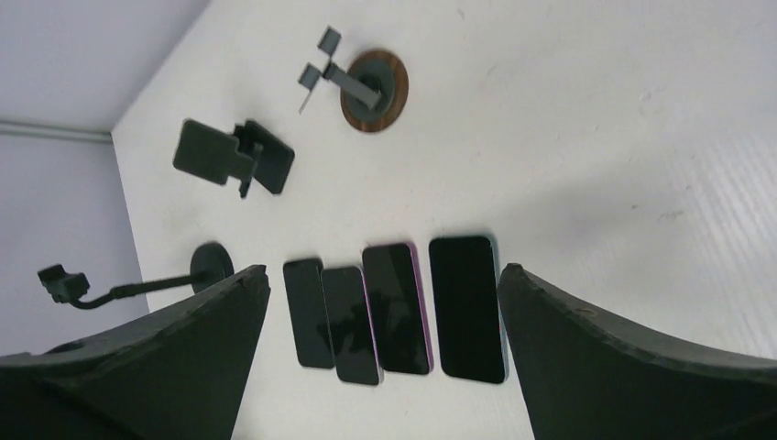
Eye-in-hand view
How much does the wrist need to advance for the fingertips to be even with the dark phone seen at column 349, row 323 in cm? Just the number.
Answer:
13.7
Work out how far left or right the dark phone seen at column 349, row 323 is from the claw. I need it in cm.
Answer:
left 4.8
